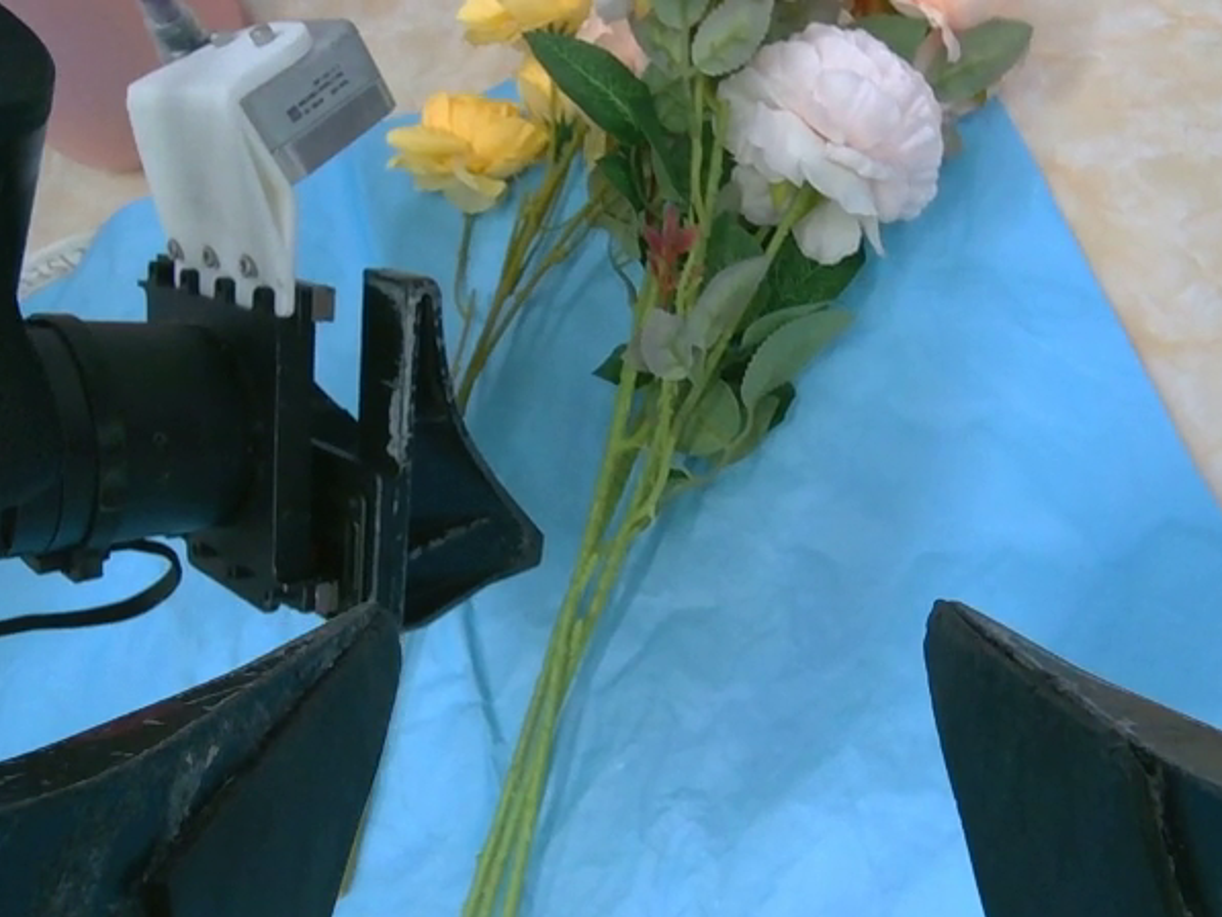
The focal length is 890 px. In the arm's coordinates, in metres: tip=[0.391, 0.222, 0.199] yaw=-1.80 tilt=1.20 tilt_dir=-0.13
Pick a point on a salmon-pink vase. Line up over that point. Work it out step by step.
Salmon-pink vase: pixel (113, 52)
Spot straight below the gripper: (786, 707)
Offset right in the picture ~ -0.287 m
Offset up in the picture ~ 0.286 m
Picture right, in the arm's axes = (cos(yaw), sin(yaw)) = (cos(-1.80), sin(-1.80)) = (-0.227, -0.974)
Picture up, in the arm's axes = (-sin(yaw), cos(yaw)) = (0.974, -0.227)
Move = offset right * picture right + offset up * picture up = -0.287 * (-0.227, -0.974) + 0.286 * (0.974, -0.227) = (0.344, 0.215) m
New position = tip + move = (0.391, 0.222) + (0.344, 0.215) = (0.735, 0.437) m
Length of the move = sqrt(0.344**2 + 0.215**2) = 0.406 m
Lined up before the move (within 0.02 m)? 0.406 >= 0.02, so no
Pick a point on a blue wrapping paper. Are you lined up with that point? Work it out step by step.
Blue wrapping paper: pixel (975, 475)
Spot straight below the gripper: (786, 707)
Offset right in the picture ~ 0.072 m
Offset up in the picture ~ 0.079 m
Picture right, in the arm's axes = (cos(yaw), sin(yaw)) = (cos(-1.80), sin(-1.80)) = (-0.227, -0.974)
Picture up, in the arm's axes = (-sin(yaw), cos(yaw)) = (0.974, -0.227)
Move = offset right * picture right + offset up * picture up = 0.072 * (-0.227, -0.974) + 0.079 * (0.974, -0.227) = (0.061, -0.088) m
New position = tip + move = (0.391, 0.222) + (0.061, -0.088) = (0.452, 0.134) m
Length of the move = sqrt(0.061**2 + (-0.088)**2) = 0.107 m
Lined up (within 0.02 m)? 0.107 >= 0.02, so no
